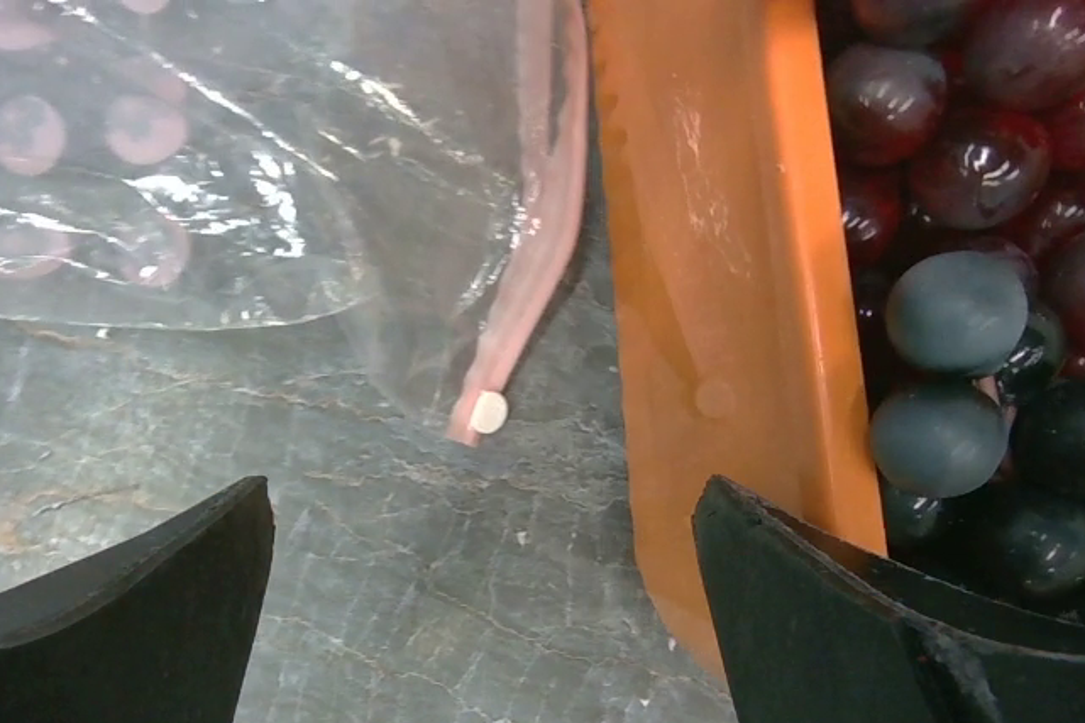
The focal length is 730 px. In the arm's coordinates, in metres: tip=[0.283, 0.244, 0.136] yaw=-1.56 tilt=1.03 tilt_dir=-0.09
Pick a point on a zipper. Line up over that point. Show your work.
Zipper: at (532, 271)
Going straight down, the gripper lands at: (429, 498)
Offset right in the image: about 0.036 m
Offset up in the image: about 0.083 m
Image right, in the arm's axes = (cos(yaw), sin(yaw)) = (cos(-1.56), sin(-1.56)) = (0.011, -1.000)
Image up, in the arm's axes = (-sin(yaw), cos(yaw)) = (1.000, 0.011)
Move = offset right * image right + offset up * image up = 0.036 * (0.011, -1.000) + 0.083 * (1.000, 0.011) = (0.083, -0.035) m
Target = tip + move = (0.283, 0.244) + (0.083, -0.035) = (0.366, 0.209) m
Distance to move = sqrt(0.083^2 + (-0.035)^2) = 0.090 m
Lined up before moving (within 0.02 m)? 0.090 >= 0.02, so no
